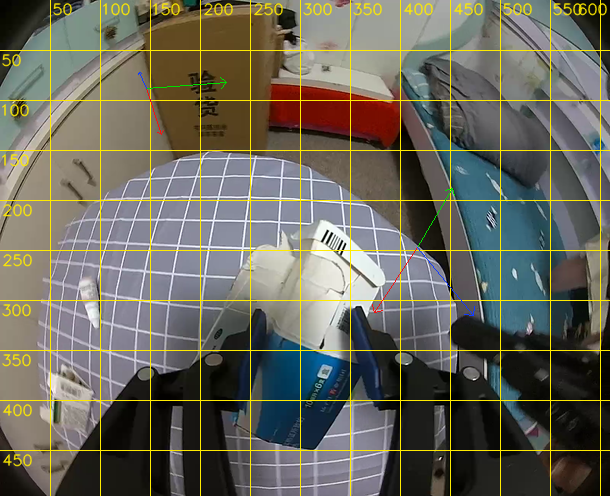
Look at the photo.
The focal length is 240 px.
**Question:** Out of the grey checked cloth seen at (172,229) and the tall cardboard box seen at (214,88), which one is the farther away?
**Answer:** tall cardboard box

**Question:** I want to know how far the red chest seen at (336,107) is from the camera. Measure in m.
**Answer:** 1.083

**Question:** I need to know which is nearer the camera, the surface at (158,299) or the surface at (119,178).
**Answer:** surface at (158,299)

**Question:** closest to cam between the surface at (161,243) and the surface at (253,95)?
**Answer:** surface at (161,243)

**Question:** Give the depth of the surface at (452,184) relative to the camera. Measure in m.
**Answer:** 0.791

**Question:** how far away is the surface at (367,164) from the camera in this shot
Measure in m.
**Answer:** 1.299

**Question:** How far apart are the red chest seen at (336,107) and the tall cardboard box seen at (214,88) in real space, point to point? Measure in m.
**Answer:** 0.683

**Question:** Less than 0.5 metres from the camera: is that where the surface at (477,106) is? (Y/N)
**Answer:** N

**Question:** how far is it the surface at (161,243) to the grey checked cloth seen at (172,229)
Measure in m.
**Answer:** 0.021

